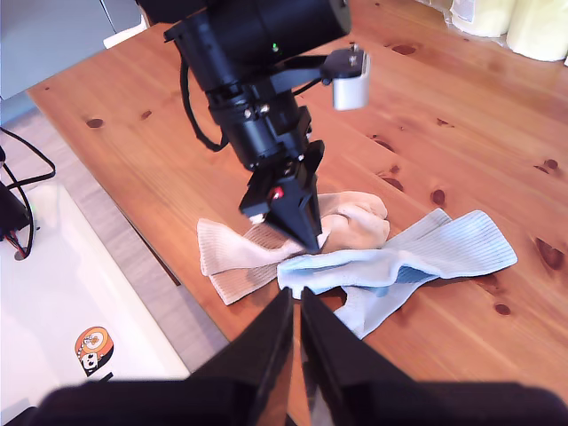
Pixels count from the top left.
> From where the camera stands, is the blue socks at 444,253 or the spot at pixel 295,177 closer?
spot at pixel 295,177
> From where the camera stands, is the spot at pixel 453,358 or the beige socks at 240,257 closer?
spot at pixel 453,358
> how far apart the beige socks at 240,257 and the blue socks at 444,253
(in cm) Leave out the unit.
22.2
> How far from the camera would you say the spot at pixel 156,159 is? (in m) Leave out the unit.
0.588
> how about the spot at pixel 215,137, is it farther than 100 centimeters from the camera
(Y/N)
N
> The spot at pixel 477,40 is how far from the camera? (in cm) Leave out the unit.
67.1
